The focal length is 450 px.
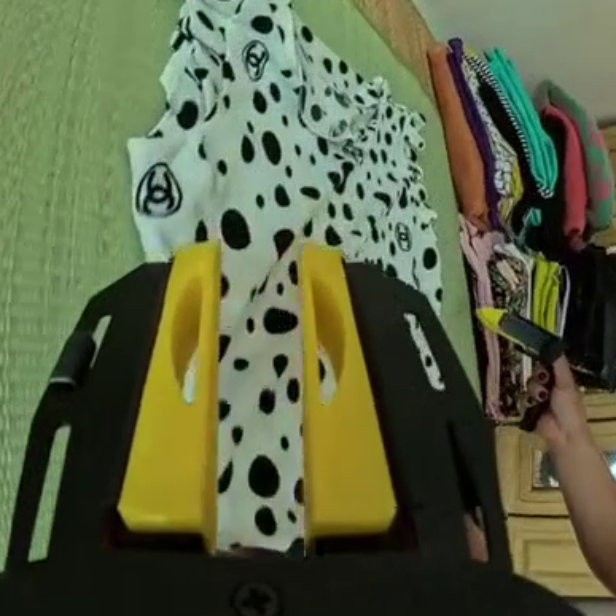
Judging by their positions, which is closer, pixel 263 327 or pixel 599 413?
pixel 263 327

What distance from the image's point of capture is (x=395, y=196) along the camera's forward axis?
2.310ft

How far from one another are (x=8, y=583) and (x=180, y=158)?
31.5 centimetres

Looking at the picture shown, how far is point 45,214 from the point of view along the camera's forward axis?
0.773 feet

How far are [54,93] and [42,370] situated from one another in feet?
0.585

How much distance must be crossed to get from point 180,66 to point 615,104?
2088mm

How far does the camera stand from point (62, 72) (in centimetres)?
24.4

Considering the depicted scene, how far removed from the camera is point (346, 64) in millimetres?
612

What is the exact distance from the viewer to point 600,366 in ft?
4.624

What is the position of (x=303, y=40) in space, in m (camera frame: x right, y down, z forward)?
(0.000, -0.345, 0.517)

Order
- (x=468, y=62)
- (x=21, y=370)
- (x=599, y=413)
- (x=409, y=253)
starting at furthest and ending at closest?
(x=599, y=413) > (x=468, y=62) > (x=409, y=253) > (x=21, y=370)

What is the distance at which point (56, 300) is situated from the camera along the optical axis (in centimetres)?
23.9

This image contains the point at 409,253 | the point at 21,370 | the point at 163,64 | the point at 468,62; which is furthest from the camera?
the point at 468,62

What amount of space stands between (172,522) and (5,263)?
218 millimetres

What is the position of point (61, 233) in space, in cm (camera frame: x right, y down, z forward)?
(-15.0, -4.4, 24.4)

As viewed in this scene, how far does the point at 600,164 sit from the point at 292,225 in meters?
1.456

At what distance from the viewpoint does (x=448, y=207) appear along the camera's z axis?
1.024 m

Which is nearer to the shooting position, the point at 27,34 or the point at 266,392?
the point at 27,34

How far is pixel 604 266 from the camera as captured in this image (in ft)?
4.692

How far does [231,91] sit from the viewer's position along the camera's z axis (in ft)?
1.224

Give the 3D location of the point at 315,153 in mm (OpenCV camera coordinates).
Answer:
(11, -180, 506)

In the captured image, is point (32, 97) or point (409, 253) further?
point (409, 253)

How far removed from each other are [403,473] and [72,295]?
0.787 feet
